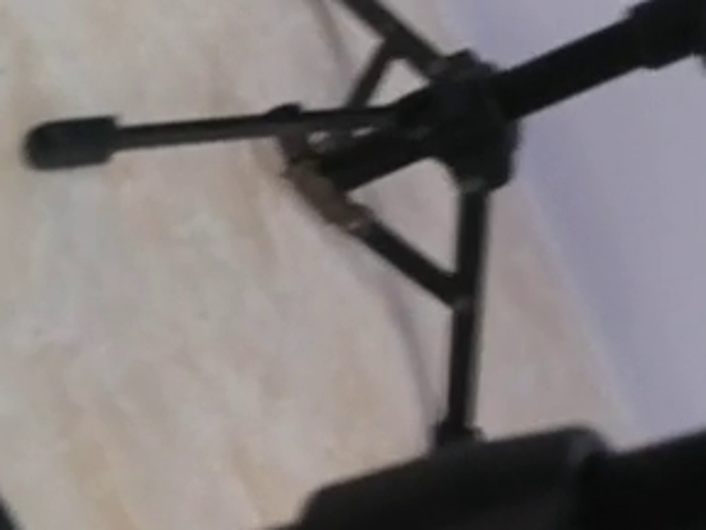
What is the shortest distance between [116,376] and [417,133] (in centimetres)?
11.0

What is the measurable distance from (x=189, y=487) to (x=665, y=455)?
0.650ft

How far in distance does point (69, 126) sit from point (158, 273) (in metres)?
0.049

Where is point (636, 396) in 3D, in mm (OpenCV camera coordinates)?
(137, 64, 597)

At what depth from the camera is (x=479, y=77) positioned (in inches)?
13.38

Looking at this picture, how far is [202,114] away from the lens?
14.16 inches

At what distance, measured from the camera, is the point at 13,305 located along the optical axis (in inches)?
10.65

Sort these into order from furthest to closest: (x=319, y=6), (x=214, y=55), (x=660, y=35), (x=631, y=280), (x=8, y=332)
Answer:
(x=631, y=280) > (x=319, y=6) > (x=214, y=55) > (x=660, y=35) > (x=8, y=332)

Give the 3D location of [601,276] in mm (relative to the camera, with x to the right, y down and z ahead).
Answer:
(118, 5, 587)

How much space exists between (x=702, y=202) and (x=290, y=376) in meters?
0.278

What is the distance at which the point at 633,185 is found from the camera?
1.866 ft

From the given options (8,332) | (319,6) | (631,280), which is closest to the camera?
(8,332)

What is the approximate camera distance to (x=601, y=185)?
1.886 feet

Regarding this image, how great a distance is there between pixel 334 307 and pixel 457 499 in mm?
265

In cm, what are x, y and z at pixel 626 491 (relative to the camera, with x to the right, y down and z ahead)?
(2.7, 2.2, 11.9)

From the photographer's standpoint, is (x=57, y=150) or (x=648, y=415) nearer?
(x=57, y=150)

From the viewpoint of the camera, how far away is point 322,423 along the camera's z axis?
36.0 centimetres

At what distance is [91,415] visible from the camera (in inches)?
11.03

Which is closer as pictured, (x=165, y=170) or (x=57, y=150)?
(x=57, y=150)

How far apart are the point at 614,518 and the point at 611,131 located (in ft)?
1.523

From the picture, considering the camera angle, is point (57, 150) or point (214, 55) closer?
point (57, 150)

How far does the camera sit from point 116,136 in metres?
0.292

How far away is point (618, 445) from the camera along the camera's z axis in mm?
559
